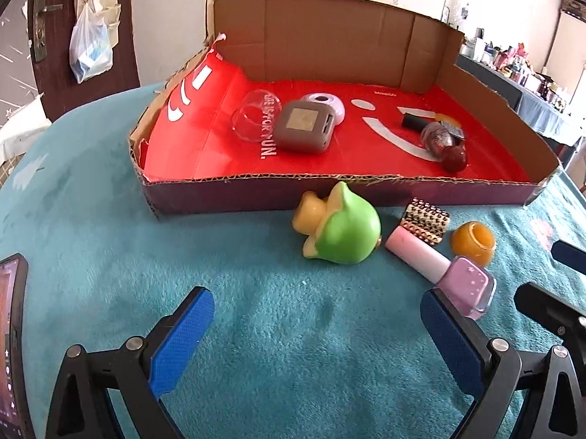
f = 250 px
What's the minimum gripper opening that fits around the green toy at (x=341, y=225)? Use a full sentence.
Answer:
In reality, the green toy at (x=341, y=225) is 4.0 cm wide.
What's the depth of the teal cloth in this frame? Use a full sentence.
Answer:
Along the camera's viewing axis, the teal cloth is 10.5 cm out.
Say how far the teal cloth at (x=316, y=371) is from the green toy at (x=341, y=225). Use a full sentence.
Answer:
Going straight from the teal cloth at (x=316, y=371) to the green toy at (x=341, y=225) covers 7.4 cm.
